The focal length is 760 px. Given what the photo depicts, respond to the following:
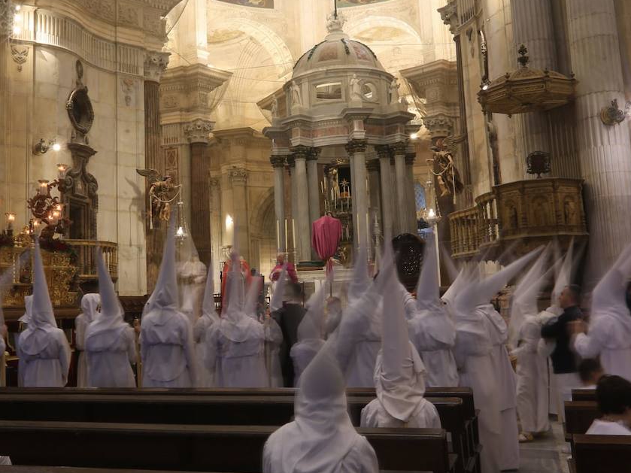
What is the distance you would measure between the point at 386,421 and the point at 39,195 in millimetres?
12957

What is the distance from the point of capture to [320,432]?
301cm

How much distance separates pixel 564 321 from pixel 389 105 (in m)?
19.8

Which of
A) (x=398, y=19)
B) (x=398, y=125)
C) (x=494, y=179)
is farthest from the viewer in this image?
(x=398, y=19)

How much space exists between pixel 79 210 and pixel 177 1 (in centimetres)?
750

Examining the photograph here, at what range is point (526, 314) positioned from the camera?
373 inches

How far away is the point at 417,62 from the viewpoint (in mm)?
35276

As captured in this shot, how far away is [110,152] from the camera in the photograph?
20.5m

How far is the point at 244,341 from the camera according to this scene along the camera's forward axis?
9528 millimetres

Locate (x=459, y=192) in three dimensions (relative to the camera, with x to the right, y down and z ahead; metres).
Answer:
(3.87, -1.19, 20.80)

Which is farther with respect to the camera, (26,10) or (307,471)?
(26,10)

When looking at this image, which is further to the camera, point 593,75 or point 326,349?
point 593,75

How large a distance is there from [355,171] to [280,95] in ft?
15.4

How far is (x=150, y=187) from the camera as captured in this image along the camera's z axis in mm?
21067

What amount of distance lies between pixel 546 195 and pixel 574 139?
1.46 m

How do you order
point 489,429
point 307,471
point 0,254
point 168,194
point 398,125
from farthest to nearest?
1. point 398,125
2. point 168,194
3. point 0,254
4. point 489,429
5. point 307,471

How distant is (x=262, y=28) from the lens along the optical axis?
106 ft

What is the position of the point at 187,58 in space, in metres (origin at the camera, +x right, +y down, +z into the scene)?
(-4.92, -6.87, 28.83)

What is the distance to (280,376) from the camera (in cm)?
1076

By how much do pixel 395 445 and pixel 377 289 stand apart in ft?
6.33

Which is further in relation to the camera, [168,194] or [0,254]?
[168,194]

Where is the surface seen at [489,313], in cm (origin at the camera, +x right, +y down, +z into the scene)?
(165, 74, 745)

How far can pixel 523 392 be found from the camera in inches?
347
